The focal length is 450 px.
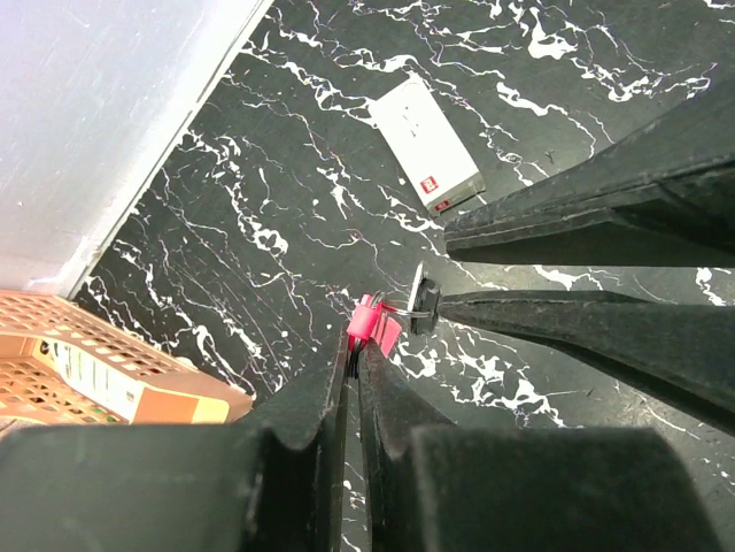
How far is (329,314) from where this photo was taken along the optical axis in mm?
438

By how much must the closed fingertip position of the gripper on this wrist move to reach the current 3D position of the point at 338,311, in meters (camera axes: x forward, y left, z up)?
(0.286, 0.018, -0.012)

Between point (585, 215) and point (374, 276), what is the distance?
0.349 meters

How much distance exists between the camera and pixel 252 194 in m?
0.481

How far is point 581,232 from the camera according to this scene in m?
0.082

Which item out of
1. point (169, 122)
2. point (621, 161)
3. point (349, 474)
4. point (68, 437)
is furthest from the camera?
point (169, 122)

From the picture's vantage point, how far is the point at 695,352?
61 millimetres

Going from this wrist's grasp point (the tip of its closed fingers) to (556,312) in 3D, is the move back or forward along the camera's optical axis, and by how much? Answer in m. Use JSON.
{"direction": "back", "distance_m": 0.067}

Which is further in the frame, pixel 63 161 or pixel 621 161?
pixel 63 161

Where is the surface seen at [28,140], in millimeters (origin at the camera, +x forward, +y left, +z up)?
(437, 325, 136)

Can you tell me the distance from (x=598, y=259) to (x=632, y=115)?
13.63 inches

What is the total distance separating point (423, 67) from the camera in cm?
43.2

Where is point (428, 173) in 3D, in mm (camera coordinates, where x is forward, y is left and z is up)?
(383, -59, 90)

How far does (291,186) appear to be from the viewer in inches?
18.37

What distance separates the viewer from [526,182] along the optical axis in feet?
1.279

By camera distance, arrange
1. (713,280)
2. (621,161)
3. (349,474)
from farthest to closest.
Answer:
(349,474), (713,280), (621,161)

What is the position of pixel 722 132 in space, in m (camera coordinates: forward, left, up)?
(0.062, -0.050, 0.020)

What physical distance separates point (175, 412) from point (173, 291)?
13.4cm

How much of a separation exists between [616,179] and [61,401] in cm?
57.2

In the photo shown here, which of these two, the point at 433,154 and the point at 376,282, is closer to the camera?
the point at 433,154

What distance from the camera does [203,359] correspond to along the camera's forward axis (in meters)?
0.480

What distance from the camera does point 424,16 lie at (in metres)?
0.437

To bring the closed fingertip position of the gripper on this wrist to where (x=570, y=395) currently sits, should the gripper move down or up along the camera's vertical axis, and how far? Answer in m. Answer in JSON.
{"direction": "down", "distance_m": 0.075}

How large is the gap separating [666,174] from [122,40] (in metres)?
0.518

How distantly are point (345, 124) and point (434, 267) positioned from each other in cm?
17.2

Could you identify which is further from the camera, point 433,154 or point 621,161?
point 433,154

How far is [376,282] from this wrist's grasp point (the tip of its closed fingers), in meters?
0.277
